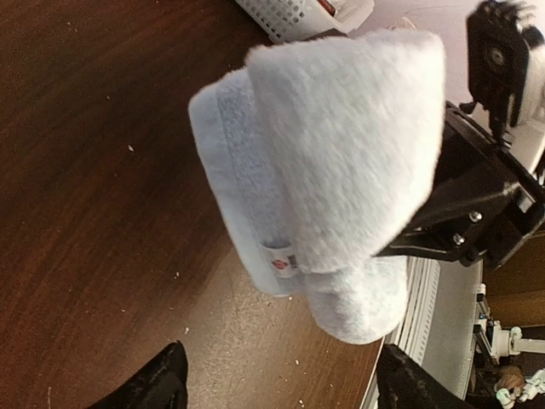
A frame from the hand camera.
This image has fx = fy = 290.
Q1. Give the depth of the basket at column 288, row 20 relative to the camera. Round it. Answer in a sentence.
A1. That's 31 cm.

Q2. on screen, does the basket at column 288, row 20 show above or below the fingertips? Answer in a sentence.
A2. In the photo, the basket at column 288, row 20 is above the fingertips.

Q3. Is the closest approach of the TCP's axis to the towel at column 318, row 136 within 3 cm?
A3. no

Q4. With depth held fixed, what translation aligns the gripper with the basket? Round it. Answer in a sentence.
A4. Slide 1 cm to the right and 18 cm up.

